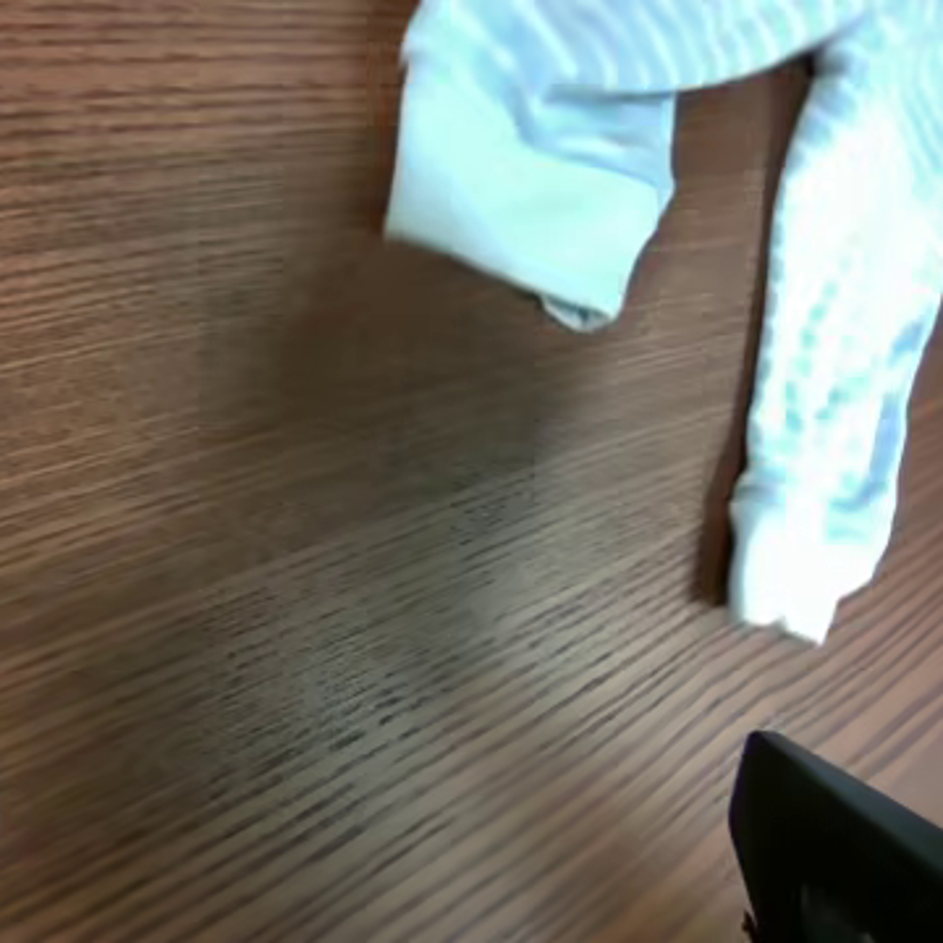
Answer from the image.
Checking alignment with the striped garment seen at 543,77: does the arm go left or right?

right

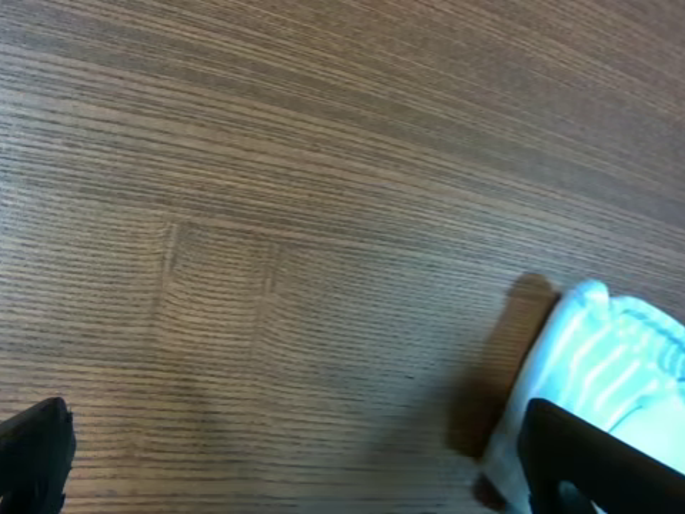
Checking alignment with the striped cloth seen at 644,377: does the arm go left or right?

right

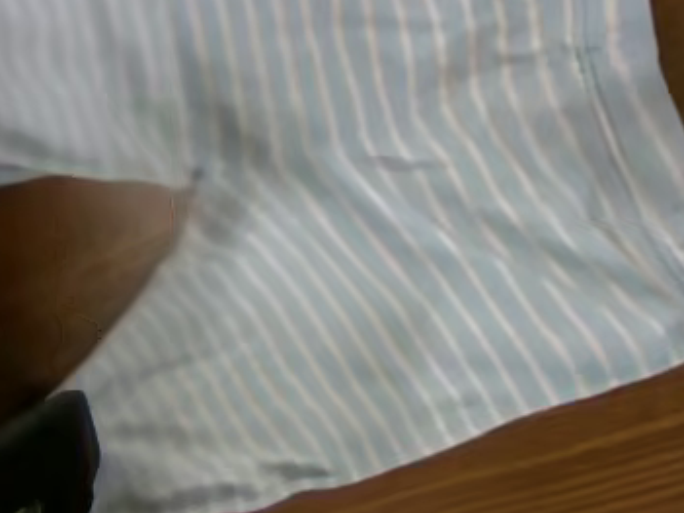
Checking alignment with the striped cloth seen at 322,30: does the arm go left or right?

left

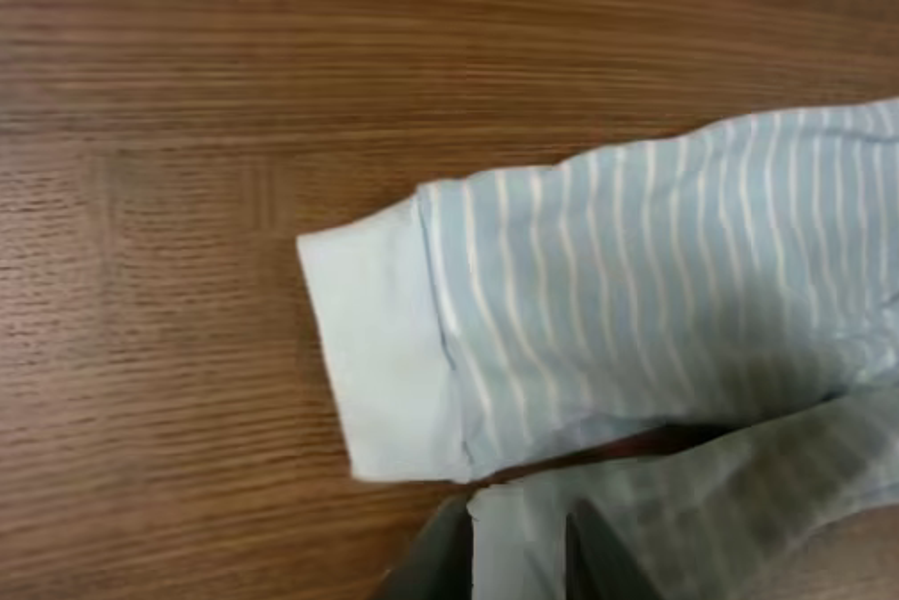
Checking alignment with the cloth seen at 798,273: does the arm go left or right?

right

